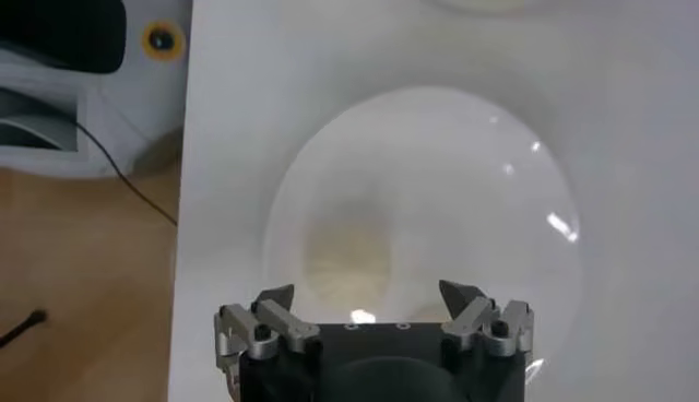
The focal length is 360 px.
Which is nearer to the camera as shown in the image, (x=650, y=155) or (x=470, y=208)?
(x=470, y=208)

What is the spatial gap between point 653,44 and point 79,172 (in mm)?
1049

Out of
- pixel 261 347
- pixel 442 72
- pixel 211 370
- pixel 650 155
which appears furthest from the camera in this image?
pixel 650 155

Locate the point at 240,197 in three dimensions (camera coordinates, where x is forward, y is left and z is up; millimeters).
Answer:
(326, 102, 7)

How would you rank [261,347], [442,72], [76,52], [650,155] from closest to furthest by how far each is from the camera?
[261,347], [442,72], [650,155], [76,52]

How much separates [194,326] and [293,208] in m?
0.136

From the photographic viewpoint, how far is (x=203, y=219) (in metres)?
0.320

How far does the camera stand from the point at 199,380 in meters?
0.320

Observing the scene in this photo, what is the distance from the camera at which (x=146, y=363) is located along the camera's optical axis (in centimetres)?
100.2

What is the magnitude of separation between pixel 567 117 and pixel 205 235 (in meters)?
0.388

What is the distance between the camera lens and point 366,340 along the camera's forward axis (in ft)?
0.507

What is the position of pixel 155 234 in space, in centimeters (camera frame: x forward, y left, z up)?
(100.5, 55.2, -8.1)

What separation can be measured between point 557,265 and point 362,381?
31.9 cm

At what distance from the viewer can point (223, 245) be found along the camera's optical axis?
0.323 meters

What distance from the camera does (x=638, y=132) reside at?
405 mm

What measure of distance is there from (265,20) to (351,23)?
7.9cm

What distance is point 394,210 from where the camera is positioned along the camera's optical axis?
348 mm

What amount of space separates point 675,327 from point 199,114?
22.23 inches

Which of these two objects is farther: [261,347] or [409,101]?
[409,101]

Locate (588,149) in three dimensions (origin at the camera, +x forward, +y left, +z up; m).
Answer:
(0.393, -0.257, 0.061)

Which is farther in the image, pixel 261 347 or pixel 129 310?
pixel 129 310

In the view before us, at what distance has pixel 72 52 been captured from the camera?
0.739 metres

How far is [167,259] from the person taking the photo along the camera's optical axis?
1.009 meters
